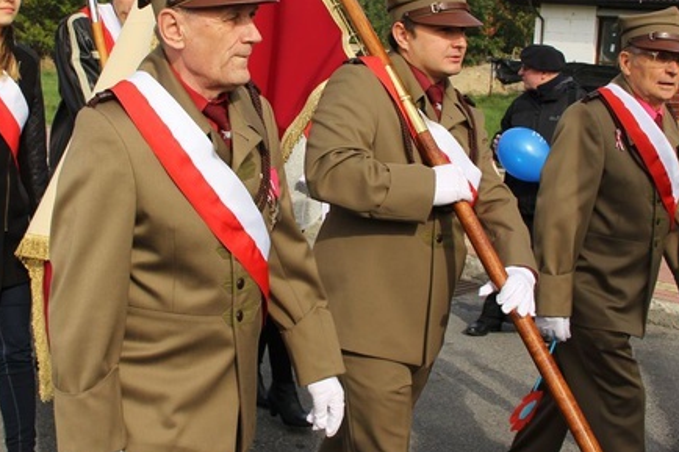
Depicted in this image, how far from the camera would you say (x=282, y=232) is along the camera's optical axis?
2666 mm

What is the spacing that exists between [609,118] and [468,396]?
6.91 ft

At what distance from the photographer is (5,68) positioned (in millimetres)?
3855

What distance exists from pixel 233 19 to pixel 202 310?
2.33 ft

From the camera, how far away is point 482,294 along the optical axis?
337cm

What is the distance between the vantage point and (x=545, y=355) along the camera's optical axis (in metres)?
2.99

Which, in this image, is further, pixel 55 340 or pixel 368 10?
pixel 368 10

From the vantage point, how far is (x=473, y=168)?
3364 millimetres

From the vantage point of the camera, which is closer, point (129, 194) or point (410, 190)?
point (129, 194)

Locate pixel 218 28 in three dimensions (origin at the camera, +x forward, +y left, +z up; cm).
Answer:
(241, 29, 48)

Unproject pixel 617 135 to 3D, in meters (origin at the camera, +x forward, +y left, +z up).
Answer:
(3.75, -1.03, 0.34)

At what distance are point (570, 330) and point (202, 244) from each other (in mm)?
1855

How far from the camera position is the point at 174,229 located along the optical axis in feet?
7.63

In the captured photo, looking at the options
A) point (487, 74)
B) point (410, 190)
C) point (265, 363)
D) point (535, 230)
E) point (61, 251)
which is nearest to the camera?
point (61, 251)

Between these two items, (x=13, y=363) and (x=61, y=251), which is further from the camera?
(x=13, y=363)

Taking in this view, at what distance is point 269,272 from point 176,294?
0.32 m

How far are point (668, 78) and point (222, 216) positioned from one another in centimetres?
218

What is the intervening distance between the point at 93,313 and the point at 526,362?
13.8 feet

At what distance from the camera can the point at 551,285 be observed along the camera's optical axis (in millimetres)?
3641

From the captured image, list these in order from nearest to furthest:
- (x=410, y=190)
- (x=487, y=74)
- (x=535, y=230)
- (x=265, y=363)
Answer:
1. (x=410, y=190)
2. (x=535, y=230)
3. (x=265, y=363)
4. (x=487, y=74)

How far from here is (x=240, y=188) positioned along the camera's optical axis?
2.41 meters

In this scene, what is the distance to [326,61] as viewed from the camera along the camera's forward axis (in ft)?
14.0

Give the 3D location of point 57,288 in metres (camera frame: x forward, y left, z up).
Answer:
(2.25, 0.63, -0.14)
